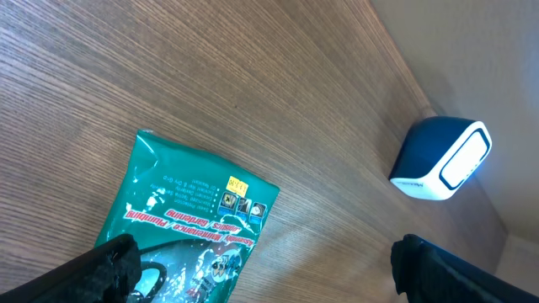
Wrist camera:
The green packet is located 0.14 metres from the end effector's fingertips.
